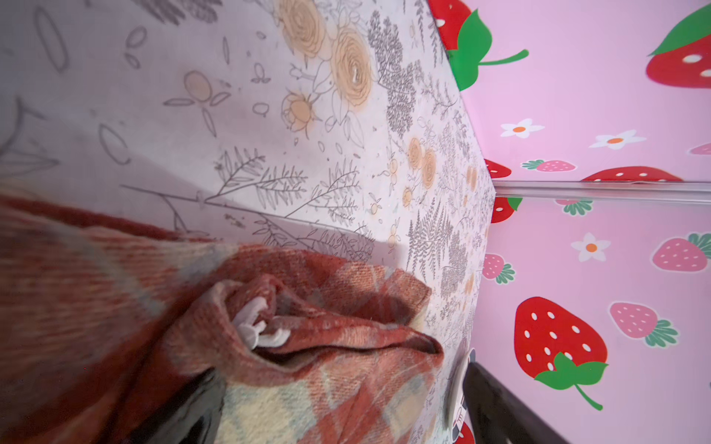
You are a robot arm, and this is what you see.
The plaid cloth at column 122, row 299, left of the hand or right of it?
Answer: left
